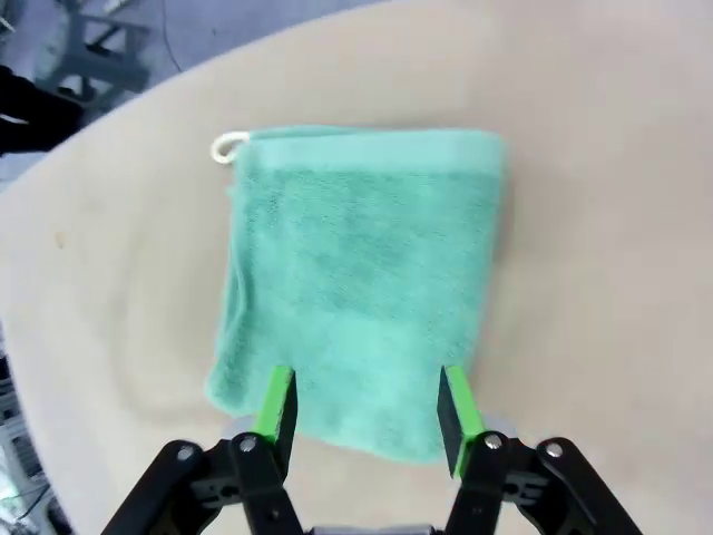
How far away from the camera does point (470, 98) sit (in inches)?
8.45

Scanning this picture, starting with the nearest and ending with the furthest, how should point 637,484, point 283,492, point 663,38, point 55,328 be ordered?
point 283,492, point 663,38, point 637,484, point 55,328

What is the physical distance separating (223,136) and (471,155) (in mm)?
178

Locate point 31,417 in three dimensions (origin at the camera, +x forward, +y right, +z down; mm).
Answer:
(454, -511, 219)

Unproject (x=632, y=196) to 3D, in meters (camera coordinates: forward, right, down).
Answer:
(0.193, 0.159, -0.047)

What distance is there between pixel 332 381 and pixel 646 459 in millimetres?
227

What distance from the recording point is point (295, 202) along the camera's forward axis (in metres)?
0.237

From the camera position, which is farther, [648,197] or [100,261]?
[100,261]

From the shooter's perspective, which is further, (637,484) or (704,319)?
(637,484)

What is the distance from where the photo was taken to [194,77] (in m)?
0.272

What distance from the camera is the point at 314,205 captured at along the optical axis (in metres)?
0.233

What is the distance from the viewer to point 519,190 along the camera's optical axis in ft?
0.702

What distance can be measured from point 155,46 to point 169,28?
0.100 m

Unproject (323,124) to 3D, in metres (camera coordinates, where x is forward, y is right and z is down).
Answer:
(0.245, -0.022, -0.098)

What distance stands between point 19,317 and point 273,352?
44.2 cm

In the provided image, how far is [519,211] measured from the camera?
216 millimetres

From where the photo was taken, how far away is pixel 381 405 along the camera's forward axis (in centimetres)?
23.4

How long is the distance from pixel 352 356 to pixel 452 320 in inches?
2.57

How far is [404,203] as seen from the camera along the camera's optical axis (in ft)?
0.692

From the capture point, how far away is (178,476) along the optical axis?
0.286 ft

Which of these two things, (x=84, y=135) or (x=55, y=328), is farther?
(x=55, y=328)

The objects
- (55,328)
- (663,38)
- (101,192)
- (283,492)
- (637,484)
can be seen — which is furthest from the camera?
(55,328)

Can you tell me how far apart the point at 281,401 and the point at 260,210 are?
0.504 feet
